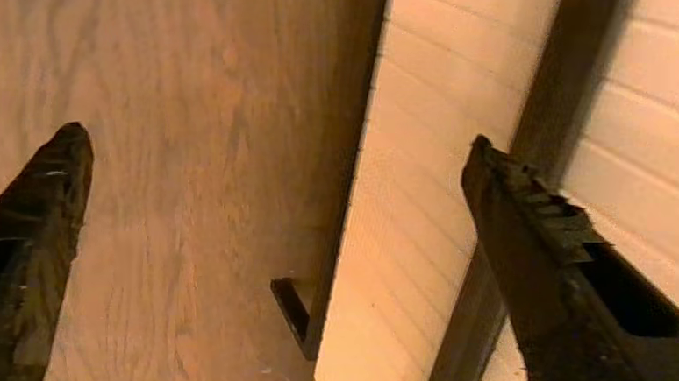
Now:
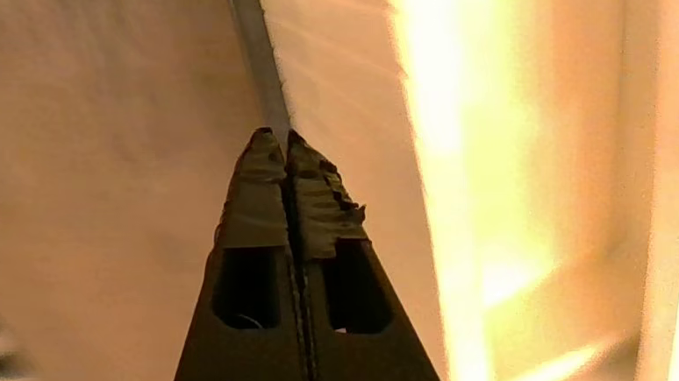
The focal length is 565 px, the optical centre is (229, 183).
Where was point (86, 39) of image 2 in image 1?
[36, 53]
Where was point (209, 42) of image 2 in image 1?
[190, 106]
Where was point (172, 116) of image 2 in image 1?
[113, 178]
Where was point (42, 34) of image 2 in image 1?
out of view
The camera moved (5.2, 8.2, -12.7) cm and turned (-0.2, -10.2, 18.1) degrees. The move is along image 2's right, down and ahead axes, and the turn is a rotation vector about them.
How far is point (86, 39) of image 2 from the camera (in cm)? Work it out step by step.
In image 1: (36, 53)
Lens distortion: small
With the camera's turn undone = (36, 53) rotated by (0.2, 10.2, -18.1) degrees = (112, 105)
Parallax in y = 105 - 39 = 66 px
Pixels from centre = 105 - 183 = -78 px
Depth = (focal length × move down - pixels from centre × move ahead) / parallax = (565 × 8.2 - (-78) × (-12.7)) / 66 = (4633 - 990.6) / 66 = 3642.4 / 66 = 55.2 cm
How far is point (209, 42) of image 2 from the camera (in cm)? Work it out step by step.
In image 1: (190, 106)
Lens distortion: small
With the camera's turn undone = (190, 106) rotated by (0.2, 10.2, -18.1) degrees = (267, 104)
Parallax in y = 104 - 42 = 62 px
Pixels from centre = 104 - 183 = -79 px
Depth = (focal length × move down - pixels from centre × move ahead) / parallax = (565 × 8.2 - (-79) × (-12.7)) / 62 = (4633 - 1003.3) / 62 = 3629.7 / 62 = 58.5 cm
